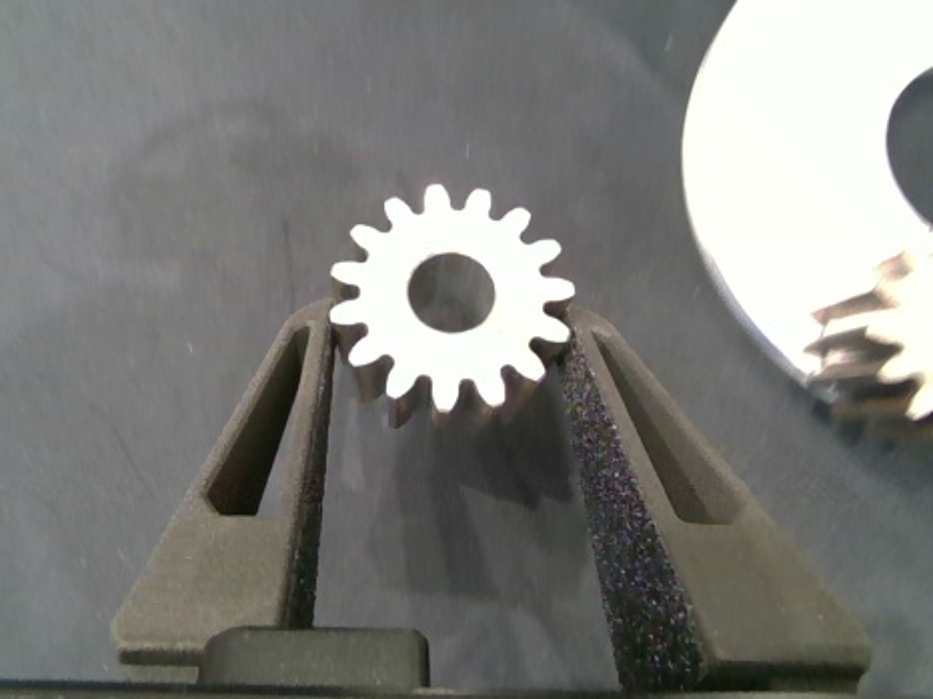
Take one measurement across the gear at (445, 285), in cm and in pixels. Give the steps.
Physical size ≈ 3.6 cm
Edges: (420, 214), (490, 412)
Size in pixels = √((490 − 420)² + (412 − 214)²) = 210 px
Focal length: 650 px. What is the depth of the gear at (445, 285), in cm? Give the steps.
Distance = focal length × physical size / size in pixels = 650 × 3.6 / 210 = 11.1 cm
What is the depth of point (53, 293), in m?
0.175
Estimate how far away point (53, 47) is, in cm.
18.4
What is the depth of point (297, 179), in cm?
17.3
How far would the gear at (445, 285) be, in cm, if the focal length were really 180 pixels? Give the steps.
Distance = focal length × physical size / size in pixels = 180 × 3.6 / 210 = 3.1 cm
